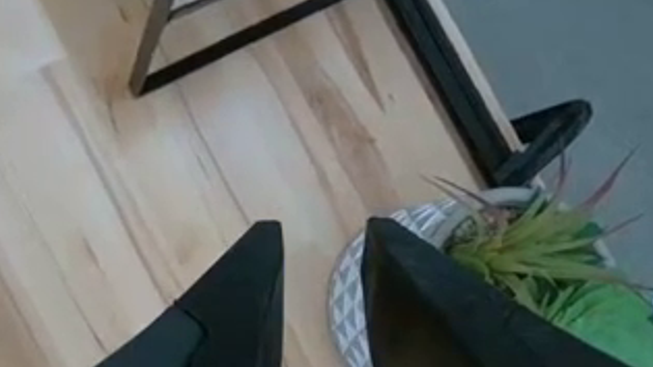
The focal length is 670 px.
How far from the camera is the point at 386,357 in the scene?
10.0 cm

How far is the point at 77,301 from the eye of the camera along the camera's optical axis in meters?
0.404

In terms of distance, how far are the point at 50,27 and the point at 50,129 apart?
0.067 meters

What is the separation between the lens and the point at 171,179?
43.4 centimetres

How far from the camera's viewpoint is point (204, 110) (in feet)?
1.467

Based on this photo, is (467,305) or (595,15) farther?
(595,15)

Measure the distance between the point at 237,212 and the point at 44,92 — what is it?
0.146m

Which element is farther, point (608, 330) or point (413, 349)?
point (608, 330)

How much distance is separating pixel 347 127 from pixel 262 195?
8.1cm

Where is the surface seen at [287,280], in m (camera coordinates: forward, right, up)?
(0.455, -0.028, -0.064)

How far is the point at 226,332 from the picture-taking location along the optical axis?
7.0 cm

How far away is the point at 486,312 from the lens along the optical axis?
0.077 m

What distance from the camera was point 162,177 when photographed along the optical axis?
43.2 cm

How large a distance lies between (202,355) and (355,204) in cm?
41.5

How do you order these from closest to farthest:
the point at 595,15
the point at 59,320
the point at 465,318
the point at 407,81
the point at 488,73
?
the point at 465,318, the point at 59,320, the point at 407,81, the point at 488,73, the point at 595,15

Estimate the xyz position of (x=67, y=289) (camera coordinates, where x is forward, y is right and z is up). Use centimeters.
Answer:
(40.2, -15.8, -6.4)

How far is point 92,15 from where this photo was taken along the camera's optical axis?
0.428 metres

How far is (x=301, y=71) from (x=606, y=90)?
1260 mm

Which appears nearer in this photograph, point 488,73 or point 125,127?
point 125,127

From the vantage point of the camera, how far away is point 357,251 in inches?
17.44

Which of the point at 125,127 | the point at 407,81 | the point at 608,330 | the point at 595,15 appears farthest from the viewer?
the point at 595,15

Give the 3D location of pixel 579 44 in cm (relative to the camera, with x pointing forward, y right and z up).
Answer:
(154.9, 55.9, 31.3)

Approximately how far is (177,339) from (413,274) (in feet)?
0.111
